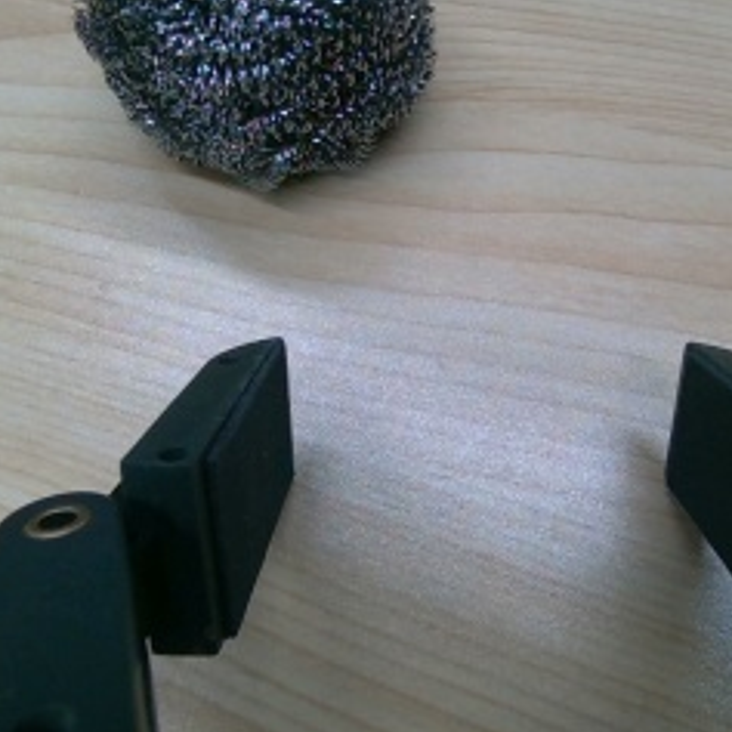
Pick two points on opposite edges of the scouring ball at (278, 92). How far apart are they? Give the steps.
Actual size ≈ 5.7 cm
Opposite edges: (115, 92), (421, 92)
Apparent size = 421 - 115 = 306 px
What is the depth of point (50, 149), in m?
0.142
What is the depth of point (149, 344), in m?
0.120
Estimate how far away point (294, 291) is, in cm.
12.5
